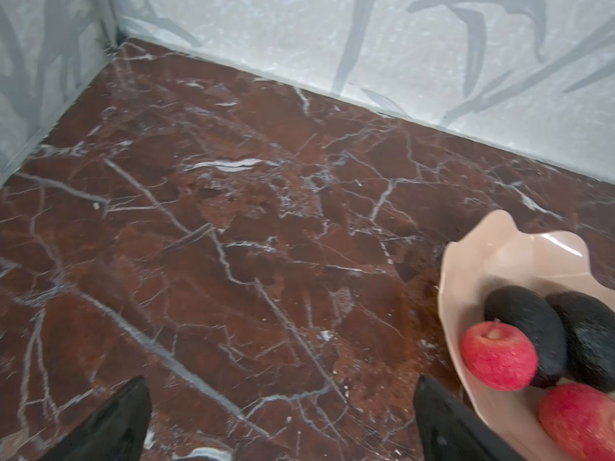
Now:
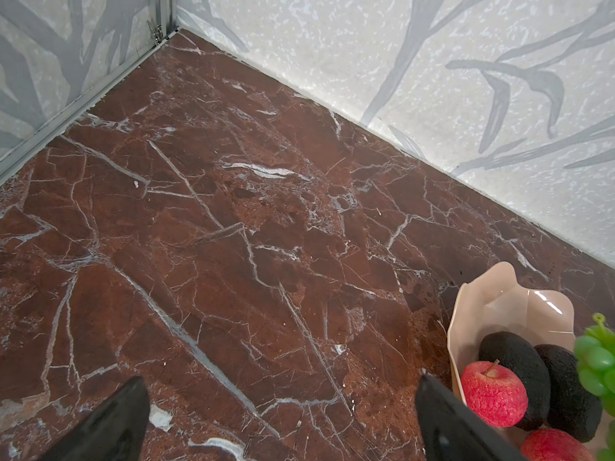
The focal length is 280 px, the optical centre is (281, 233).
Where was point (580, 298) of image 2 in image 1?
[602, 232]
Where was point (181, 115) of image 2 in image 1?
[136, 126]
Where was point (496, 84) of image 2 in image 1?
[467, 16]
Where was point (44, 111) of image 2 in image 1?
[4, 152]
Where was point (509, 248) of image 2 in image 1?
[512, 193]
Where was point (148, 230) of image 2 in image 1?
[112, 250]
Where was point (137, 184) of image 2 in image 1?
[97, 205]
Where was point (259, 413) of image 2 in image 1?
[245, 415]
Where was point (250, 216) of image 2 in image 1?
[218, 215]
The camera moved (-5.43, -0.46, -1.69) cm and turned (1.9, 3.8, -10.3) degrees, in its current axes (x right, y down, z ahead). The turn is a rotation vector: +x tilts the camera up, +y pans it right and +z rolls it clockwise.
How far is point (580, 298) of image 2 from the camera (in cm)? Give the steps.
Same point in image 1: (602, 232)
Lens distortion: small
Corrected for the turn = (602, 232) rotated by (-1.9, -3.8, 10.3) degrees = (558, 293)
Parallax in x = 558 - 580 = -22 px
Pixels from centre = 558 - 281 = 277 px
Depth = (focal length * move right - pixels from centre * move ahead) / parallax = (280 * (-5.43) - 277 * (-1.69)) / (-22) = (-1520.4 - (-468.13)) / (-22) = -1052.27 / (-22) = 47.8 cm
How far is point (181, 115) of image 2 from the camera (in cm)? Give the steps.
Same point in image 1: (136, 126)
Lens distortion: small, but non-square pixels can throw off triangulation
Depth by eye ~ 37.8 cm
